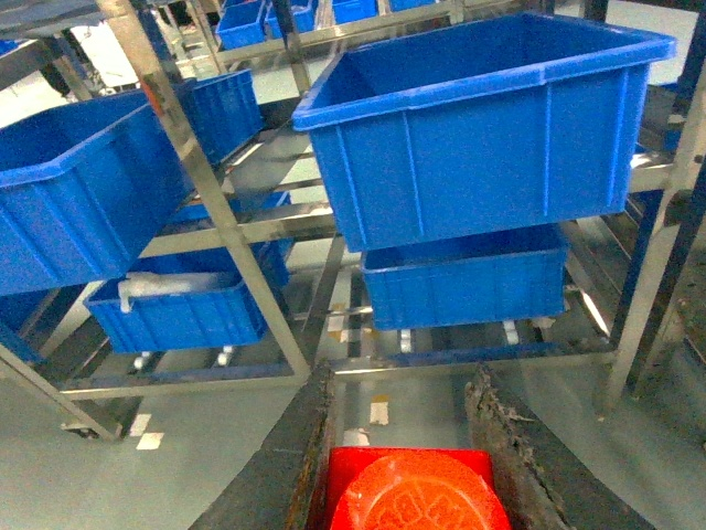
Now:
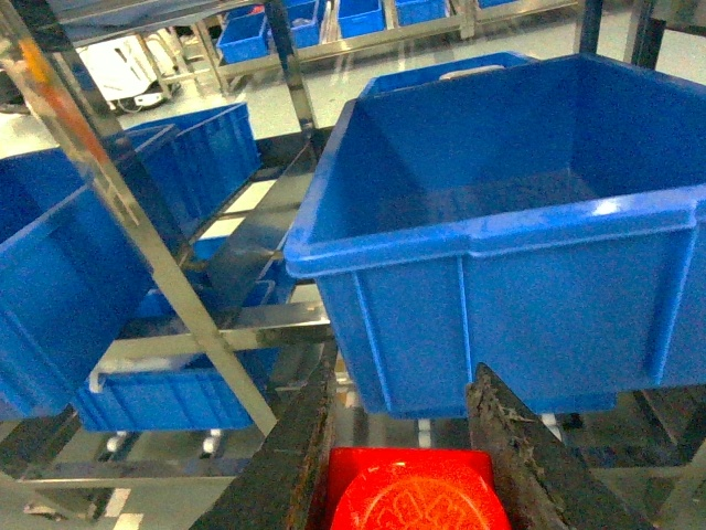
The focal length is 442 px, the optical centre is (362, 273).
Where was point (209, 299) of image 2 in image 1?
[230, 200]
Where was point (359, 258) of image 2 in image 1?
[340, 115]
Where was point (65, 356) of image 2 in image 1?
[123, 237]
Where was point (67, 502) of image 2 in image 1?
[99, 419]
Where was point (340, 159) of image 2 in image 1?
[330, 82]
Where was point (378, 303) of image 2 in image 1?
[355, 150]
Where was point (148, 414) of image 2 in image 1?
[169, 334]
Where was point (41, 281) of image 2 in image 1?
[107, 176]
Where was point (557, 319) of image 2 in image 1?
[471, 160]
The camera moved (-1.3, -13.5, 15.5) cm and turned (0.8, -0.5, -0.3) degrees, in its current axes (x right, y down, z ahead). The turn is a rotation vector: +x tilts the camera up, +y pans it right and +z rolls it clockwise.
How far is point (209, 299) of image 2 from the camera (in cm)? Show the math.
Same point in image 1: (230, 200)
Lens distortion: small
Corrected for the turn = (230, 200) rotated by (-0.8, 0.5, 0.3) degrees = (235, 206)
Parallax in y = 206 - 299 = -93 px
Pixels from centre = 206 - 273 = -67 px
Depth = (focal length * move down - pixels from centre * move ahead) / parallax = (442 * (-13.5) - (-67) * 15.5) / (-93) = (-5967 - (-1038.5)) / (-93) = -4928.5 / (-93) = 53.0 cm
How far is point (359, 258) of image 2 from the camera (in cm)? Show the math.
Same point in image 1: (340, 115)
Lens distortion: small
Corrected for the turn = (340, 115) rotated by (-0.8, 0.5, 0.3) degrees = (345, 122)
Parallax in y = 122 - 258 = -136 px
Pixels from centre = 122 - 273 = -151 px
Depth = (focal length * move down - pixels from centre * move ahead) / parallax = (442 * (-13.5) - (-151) * 15.5) / (-136) = (-5967 - (-2340.5)) / (-136) = -3626.5 / (-136) = 26.7 cm
